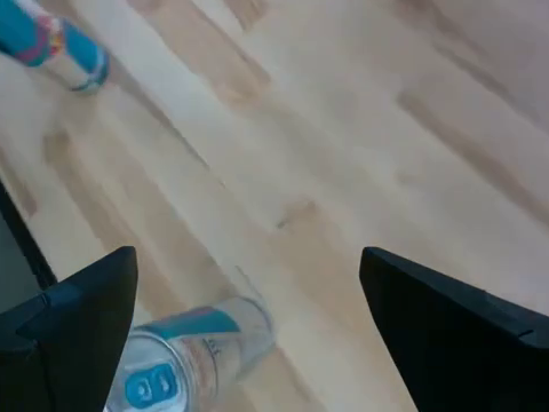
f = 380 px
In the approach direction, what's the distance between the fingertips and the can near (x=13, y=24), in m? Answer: Around 0.207 metres.
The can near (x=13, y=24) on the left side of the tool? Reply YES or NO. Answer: YES.
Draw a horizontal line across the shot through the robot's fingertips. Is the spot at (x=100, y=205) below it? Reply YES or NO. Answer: NO.
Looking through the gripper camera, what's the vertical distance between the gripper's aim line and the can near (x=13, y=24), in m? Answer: Up: 0.084 metres.
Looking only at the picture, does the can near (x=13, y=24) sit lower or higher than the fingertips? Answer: Higher.
